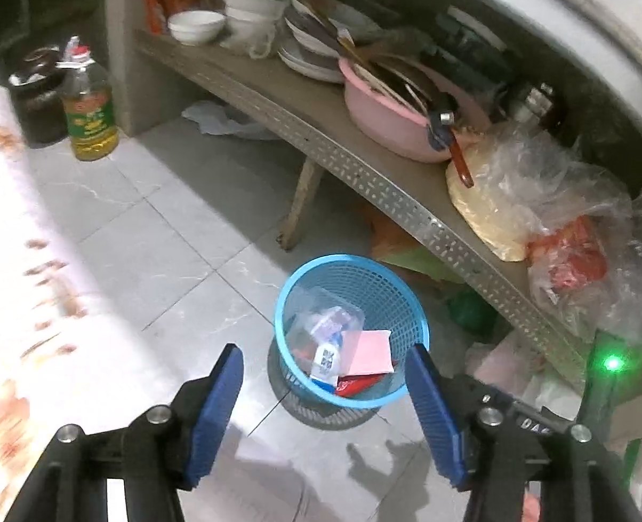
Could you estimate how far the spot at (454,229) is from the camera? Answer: 44.8 centimeters
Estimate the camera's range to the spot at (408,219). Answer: 48.3 centimeters
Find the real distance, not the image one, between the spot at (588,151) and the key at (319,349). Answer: not in this picture
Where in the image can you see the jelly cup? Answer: not in the image
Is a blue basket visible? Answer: yes
